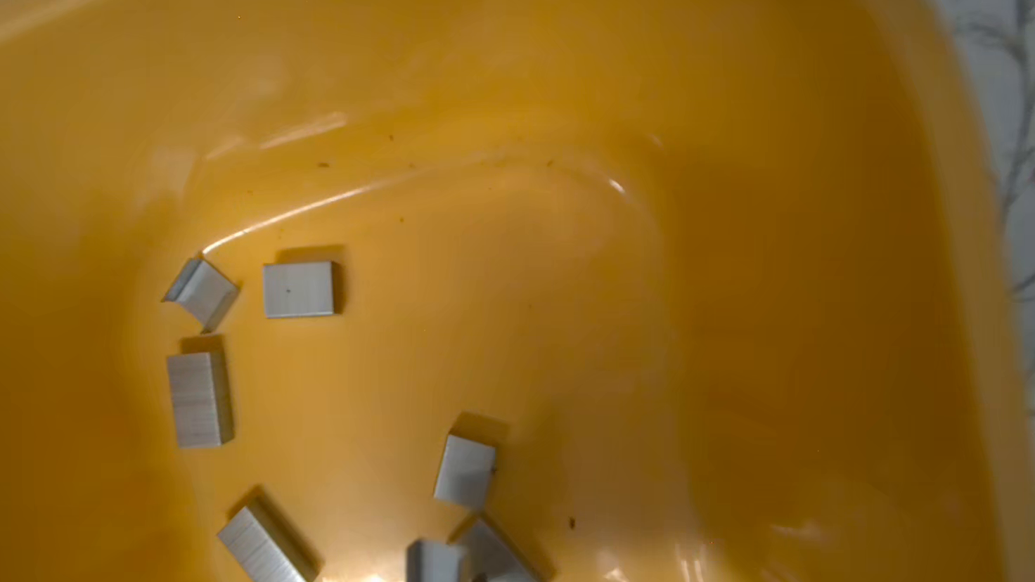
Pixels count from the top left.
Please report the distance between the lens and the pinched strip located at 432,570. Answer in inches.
4.9

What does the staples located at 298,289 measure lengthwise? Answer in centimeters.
1.8

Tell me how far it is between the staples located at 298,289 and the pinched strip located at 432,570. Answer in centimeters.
7.6

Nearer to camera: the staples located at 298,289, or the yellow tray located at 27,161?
yellow tray

